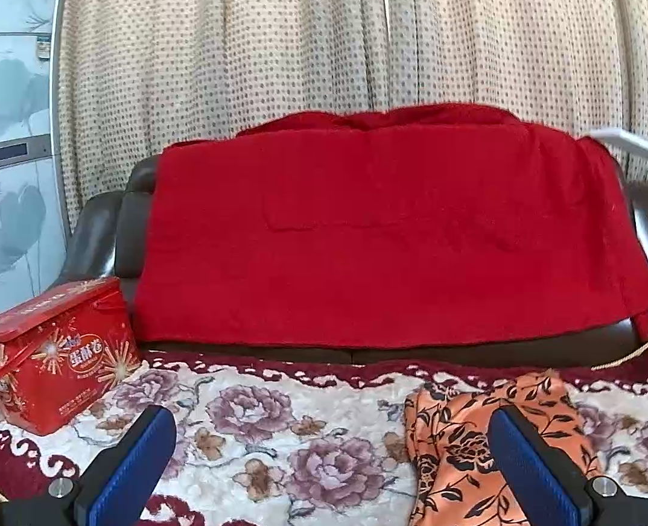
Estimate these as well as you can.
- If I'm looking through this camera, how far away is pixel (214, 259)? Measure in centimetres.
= 83.0
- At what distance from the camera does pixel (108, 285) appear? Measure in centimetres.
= 65.3
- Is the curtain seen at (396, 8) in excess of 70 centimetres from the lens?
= Yes
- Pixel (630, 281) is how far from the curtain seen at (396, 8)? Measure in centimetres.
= 91.8
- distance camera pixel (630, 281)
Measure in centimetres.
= 59.6
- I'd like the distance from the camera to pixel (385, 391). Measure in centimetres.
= 56.6
